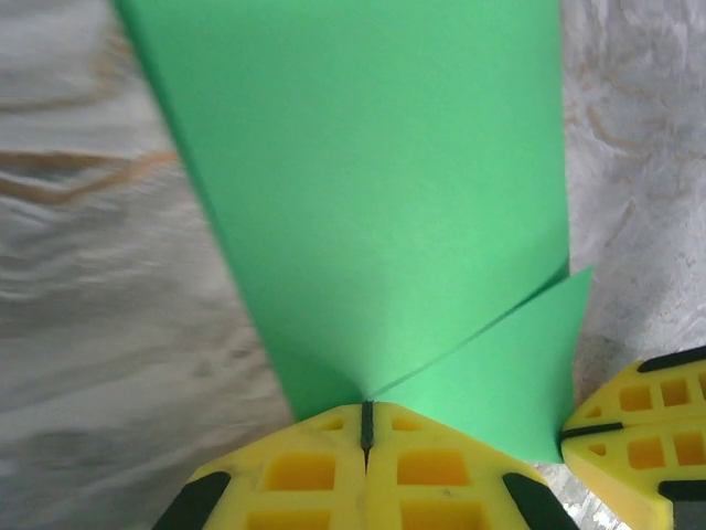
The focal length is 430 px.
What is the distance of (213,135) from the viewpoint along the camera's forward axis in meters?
0.065

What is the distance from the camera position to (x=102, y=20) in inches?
2.15

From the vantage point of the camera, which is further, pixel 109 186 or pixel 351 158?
pixel 351 158

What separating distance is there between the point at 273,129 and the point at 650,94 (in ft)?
0.484

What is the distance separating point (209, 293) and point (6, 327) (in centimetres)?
2.6

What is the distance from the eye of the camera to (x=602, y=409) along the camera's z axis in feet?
0.495

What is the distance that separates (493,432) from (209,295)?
0.099m

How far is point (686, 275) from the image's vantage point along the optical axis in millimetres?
211

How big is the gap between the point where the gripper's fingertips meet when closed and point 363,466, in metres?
0.029

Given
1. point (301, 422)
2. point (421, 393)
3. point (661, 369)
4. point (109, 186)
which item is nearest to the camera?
point (109, 186)

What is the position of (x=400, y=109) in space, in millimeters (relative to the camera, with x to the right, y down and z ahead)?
(8, -31, 86)

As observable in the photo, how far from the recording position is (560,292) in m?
0.139

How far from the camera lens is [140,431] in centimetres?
6.7

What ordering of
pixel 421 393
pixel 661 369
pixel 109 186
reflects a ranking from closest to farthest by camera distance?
pixel 109 186 < pixel 421 393 < pixel 661 369

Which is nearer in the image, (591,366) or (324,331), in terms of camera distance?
(324,331)

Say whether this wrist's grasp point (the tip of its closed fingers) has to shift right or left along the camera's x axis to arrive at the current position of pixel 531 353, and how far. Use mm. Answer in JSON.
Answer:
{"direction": "right", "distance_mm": 53}

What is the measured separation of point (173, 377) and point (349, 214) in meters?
0.042

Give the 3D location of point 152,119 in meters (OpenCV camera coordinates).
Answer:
(-0.029, -0.020, 0.060)

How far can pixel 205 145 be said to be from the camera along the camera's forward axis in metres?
0.065

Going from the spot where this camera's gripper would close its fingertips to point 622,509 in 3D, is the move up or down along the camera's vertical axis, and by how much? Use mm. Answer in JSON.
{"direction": "down", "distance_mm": 43}

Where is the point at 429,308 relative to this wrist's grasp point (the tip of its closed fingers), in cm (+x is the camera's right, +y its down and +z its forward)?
(1.5, -2.5, 0.9)

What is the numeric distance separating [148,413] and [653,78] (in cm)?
18.3

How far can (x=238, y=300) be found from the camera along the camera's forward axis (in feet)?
0.239

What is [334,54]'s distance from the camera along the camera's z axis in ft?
0.246

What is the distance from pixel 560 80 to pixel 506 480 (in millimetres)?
105

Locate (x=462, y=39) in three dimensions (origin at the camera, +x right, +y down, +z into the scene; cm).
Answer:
(2.2, -4.9, 9.3)
